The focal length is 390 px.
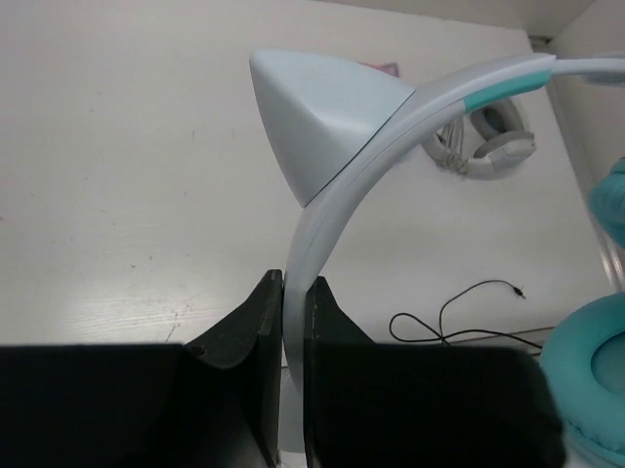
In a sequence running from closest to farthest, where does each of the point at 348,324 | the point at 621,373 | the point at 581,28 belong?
the point at 348,324 → the point at 621,373 → the point at 581,28

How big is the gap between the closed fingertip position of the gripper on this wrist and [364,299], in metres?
0.480

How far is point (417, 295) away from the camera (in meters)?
0.641

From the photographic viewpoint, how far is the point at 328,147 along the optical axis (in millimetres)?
107

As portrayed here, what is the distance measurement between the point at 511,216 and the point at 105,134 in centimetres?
73.0

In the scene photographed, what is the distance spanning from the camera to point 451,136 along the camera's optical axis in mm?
741

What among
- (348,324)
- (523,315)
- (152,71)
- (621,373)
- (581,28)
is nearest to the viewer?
(348,324)

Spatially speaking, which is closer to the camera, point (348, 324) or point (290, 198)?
point (348, 324)

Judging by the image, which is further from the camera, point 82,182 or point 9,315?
point 82,182

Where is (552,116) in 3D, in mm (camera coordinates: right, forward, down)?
(544, 861, -275)

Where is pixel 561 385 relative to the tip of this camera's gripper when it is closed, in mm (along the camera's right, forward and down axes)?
(112, 12, 46)

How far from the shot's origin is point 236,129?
2.096 feet

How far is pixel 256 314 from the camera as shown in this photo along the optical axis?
9.9 cm

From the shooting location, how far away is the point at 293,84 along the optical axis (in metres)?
0.110

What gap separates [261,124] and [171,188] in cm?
18.8

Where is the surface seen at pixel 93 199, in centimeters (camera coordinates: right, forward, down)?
(-31.5, 54.6, -5.5)

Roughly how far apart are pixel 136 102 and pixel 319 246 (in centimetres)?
60.4

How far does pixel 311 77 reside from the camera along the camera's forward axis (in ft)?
0.364

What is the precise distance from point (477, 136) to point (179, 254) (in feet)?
2.031

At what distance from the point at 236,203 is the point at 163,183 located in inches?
4.45

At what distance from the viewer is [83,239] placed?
528mm

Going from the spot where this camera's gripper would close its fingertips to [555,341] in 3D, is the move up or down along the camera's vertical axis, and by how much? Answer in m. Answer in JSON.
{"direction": "down", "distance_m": 0.031}

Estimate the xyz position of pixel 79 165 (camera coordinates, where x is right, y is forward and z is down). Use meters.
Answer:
(-0.340, 0.554, -0.106)

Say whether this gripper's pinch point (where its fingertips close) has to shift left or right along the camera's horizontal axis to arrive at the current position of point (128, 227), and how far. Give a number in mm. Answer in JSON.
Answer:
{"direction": "left", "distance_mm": 258}

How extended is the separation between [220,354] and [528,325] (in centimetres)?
74.6

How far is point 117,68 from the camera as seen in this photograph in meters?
0.614

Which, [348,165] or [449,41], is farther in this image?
[449,41]
